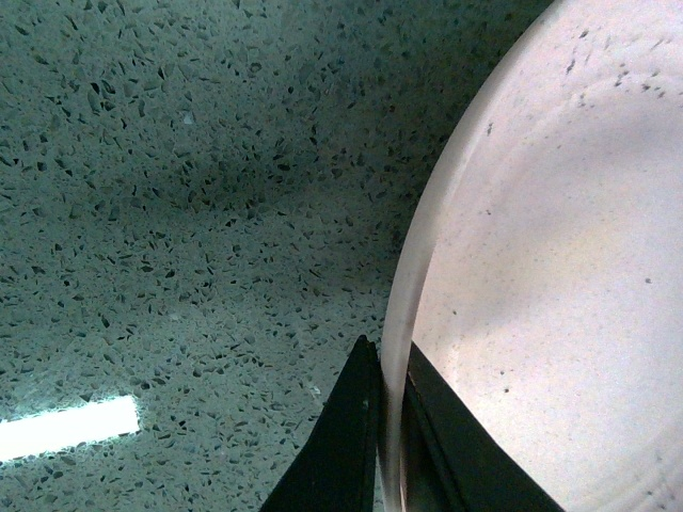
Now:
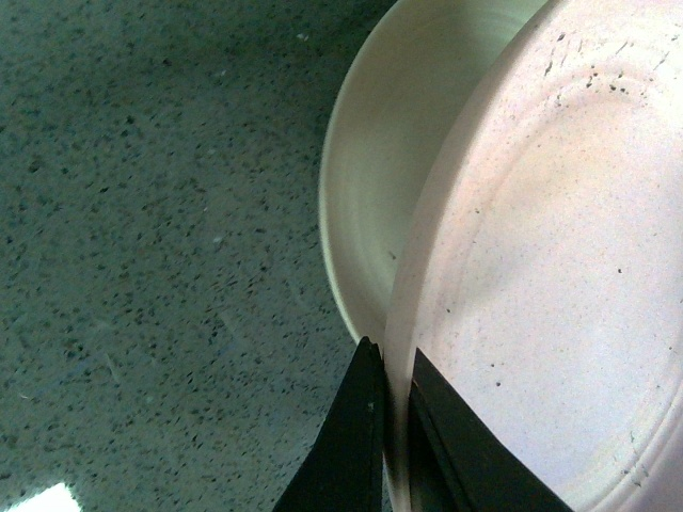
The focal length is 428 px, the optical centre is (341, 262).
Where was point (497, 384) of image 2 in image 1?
moved
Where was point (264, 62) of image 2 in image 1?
out of view
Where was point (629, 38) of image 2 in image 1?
moved
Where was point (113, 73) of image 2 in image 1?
out of view
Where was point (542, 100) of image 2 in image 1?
moved
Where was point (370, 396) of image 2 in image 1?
on the gripper
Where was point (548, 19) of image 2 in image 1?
moved
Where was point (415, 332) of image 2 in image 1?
moved
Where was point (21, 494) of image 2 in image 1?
out of view
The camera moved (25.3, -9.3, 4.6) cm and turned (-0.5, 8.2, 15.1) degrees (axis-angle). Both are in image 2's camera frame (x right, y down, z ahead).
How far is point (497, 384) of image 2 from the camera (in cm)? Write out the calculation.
In image 1: it moved, so can't triangulate
Depth ≈ 12.7 cm
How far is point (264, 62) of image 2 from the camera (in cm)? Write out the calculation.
In image 1: out of view, so can't triangulate
Depth ≈ 17.3 cm
